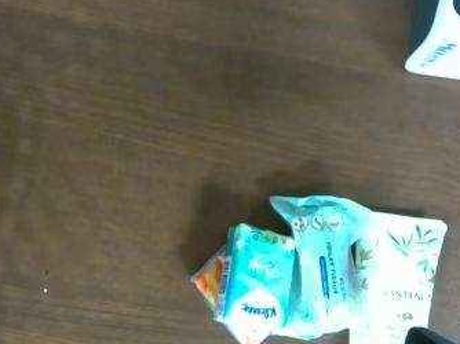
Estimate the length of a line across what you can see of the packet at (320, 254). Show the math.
Real size ≈ 10.9 cm
Edges: (319, 196), (323, 332)
Apparent size = √((323 − 319)² + (332 − 196)²) = 136 px
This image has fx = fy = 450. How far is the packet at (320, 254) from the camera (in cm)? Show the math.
Distance from the camera = focal length × real size ÷ apparent size = 450 × 10.9 ÷ 136 = 36.1 cm
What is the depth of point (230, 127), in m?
0.399
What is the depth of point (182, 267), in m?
0.388
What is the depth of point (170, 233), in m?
0.390
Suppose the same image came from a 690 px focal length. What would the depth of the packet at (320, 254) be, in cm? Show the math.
Distance from the camera = focal length × real size ÷ apparent size = 690 × 10.9 ÷ 136 = 55.3 cm
